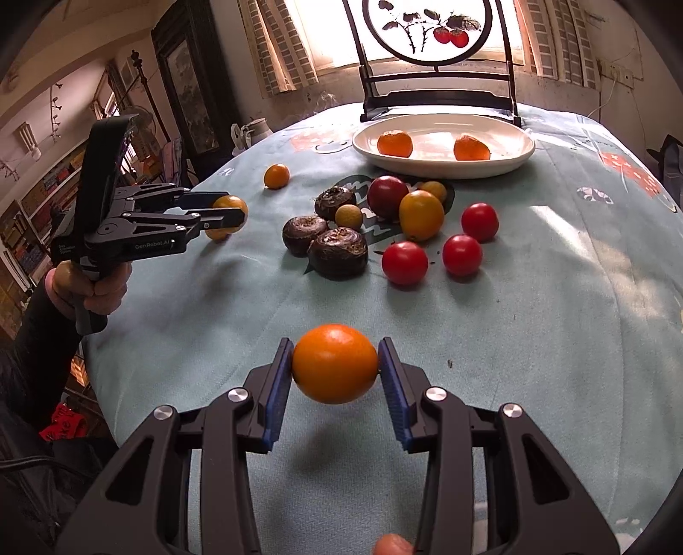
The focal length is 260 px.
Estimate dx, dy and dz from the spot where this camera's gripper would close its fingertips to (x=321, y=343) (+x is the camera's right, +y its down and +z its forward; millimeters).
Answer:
(-8, -10, -24)

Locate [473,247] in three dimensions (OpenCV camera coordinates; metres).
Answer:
(0.087, -0.020, 0.154)

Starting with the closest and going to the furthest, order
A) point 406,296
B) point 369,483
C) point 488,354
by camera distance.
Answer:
point 369,483, point 488,354, point 406,296

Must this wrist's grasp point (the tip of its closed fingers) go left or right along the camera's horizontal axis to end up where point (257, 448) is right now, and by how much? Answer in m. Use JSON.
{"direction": "left", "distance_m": 0.024}

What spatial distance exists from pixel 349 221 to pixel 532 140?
271mm

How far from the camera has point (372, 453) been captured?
0.334ft

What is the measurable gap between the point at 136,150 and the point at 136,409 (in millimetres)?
3211

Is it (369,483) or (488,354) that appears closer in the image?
(369,483)

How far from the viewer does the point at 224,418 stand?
62 millimetres

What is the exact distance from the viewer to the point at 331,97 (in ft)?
3.46

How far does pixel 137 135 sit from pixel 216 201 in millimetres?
2448

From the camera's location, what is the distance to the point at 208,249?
28.3cm

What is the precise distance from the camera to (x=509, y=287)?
5.76 inches

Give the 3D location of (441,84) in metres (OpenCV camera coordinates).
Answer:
(0.455, -0.855, 0.856)

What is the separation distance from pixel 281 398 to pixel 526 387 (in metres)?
0.12

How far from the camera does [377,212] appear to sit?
0.23m

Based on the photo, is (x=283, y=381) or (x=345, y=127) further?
(x=345, y=127)

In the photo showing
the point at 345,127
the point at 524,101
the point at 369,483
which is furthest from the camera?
the point at 524,101

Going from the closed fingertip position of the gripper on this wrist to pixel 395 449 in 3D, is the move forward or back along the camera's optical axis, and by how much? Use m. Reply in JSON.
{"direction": "back", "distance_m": 0.029}

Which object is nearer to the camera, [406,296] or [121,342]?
[406,296]

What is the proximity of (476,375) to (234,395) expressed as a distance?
0.11 meters

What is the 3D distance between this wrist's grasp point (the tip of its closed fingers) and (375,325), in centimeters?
3.7

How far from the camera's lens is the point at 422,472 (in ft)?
0.28

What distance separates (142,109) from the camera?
4.467ft

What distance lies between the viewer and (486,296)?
149mm

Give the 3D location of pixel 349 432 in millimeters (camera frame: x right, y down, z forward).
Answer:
(6, 75, 113)

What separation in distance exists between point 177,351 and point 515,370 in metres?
0.23
